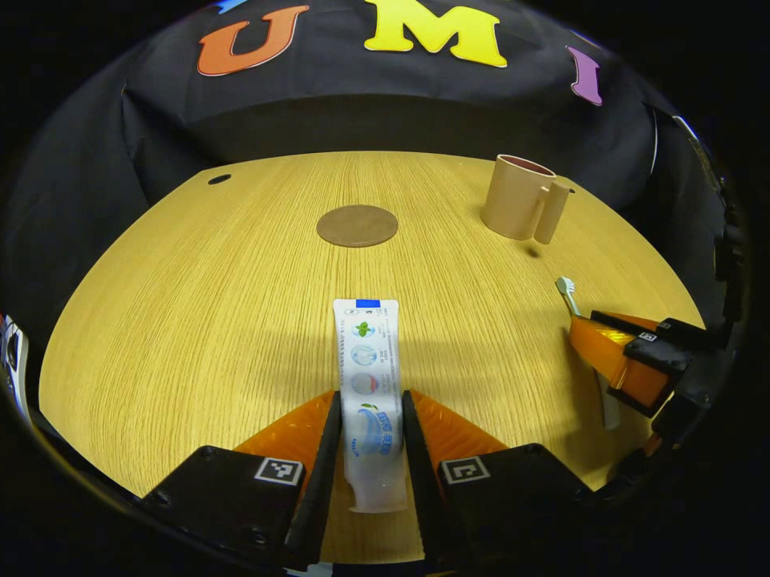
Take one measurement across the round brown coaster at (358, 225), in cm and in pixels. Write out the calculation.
Actual size: about 9.5 cm
Edges: (316, 226), (398, 226)
Apparent size = 398 - 316 = 82 px
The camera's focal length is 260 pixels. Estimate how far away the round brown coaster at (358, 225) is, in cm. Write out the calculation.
Depth = focal length * actual size / apparent size = 260 * 9.5 / 82 = 30.1 cm
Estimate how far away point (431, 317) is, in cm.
19.9
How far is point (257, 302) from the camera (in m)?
0.207
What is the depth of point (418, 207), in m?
0.322
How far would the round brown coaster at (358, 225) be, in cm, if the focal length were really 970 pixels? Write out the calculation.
Depth = focal length * actual size / apparent size = 970 * 9.5 / 82 = 112.4 cm
